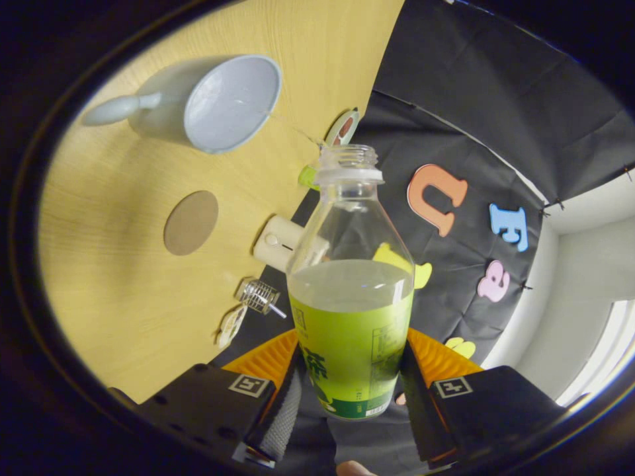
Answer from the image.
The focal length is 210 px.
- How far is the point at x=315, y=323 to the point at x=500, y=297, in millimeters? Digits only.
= 1303
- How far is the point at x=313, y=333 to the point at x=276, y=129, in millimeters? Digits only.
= 448
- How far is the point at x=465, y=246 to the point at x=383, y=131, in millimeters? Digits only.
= 740
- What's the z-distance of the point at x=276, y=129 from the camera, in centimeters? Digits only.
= 39.6
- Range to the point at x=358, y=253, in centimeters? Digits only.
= 8.8
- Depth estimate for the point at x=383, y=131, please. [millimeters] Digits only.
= 814
